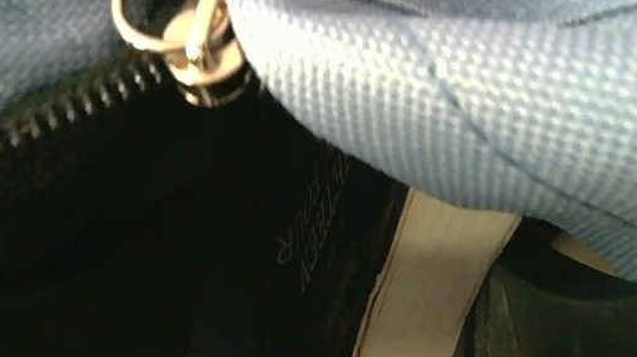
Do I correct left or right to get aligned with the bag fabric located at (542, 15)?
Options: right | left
right
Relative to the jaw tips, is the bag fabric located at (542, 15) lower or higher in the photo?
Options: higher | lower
higher
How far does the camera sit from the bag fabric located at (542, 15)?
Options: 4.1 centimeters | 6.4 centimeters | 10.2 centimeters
6.4 centimeters
